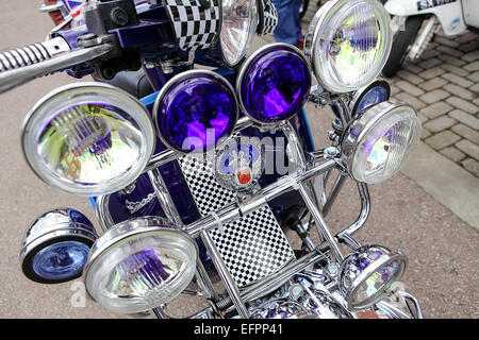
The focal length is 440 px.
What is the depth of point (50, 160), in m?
0.503
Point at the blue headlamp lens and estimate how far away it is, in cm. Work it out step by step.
Pixel: (195, 112)
Opposite edges: (162, 139), (229, 84)
Span in the image = sqrt((229 - 162)^2 + (139 - 84)^2) = 87 px
Actual span: about 11.5 cm
Depth = focal length * actual span / span in the image = 440 * 11.5 / 87 = 58.2 cm
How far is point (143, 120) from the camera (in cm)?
53.0
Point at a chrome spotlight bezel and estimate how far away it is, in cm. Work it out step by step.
Pixel: (84, 98)
Opposite edges: (21, 133), (154, 135)
Span in the image = sqrt((154 - 21)^2 + (135 - 133)^2) = 133 px
Actual span: about 15.4 cm
Depth = focal length * actual span / span in the image = 440 * 15.4 / 133 = 50.9 cm
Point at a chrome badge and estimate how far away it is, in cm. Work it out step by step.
Pixel: (240, 164)
Opposite edges: (229, 189), (250, 137)
Span in the image = sqrt((250 - 229)^2 + (189 - 137)^2) = 56 px
Actual span: about 9.4 cm
Depth = focal length * actual span / span in the image = 440 * 9.4 / 56 = 73.9 cm
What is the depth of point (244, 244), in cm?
92.2
